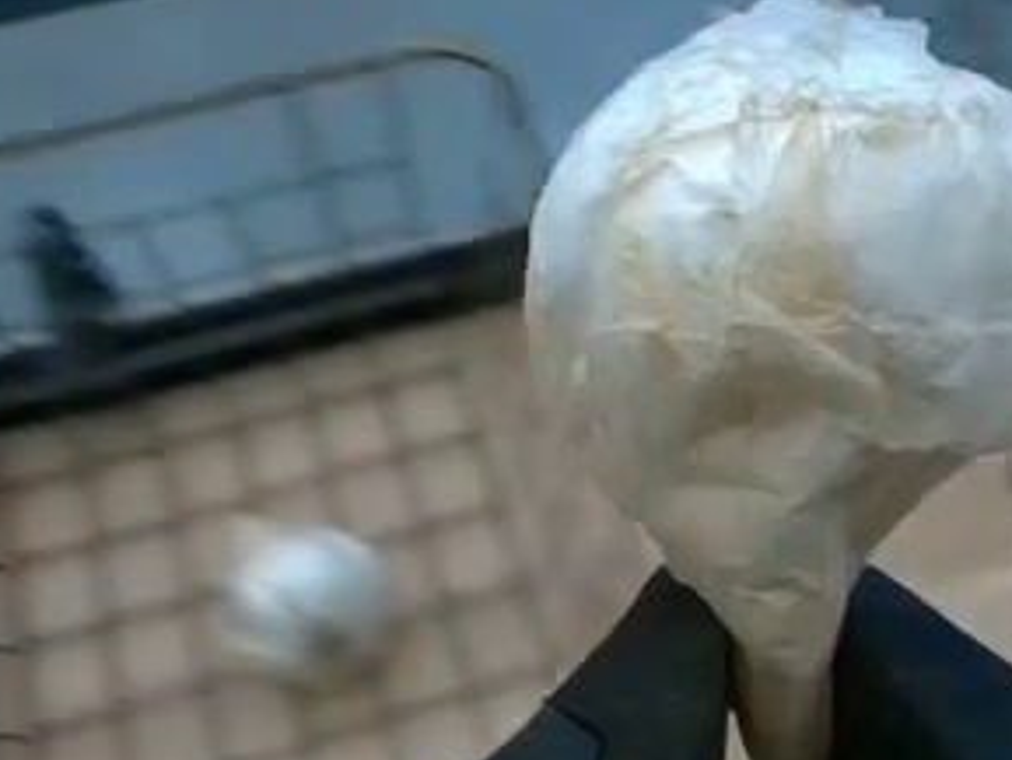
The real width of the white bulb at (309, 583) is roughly 5 centimeters.
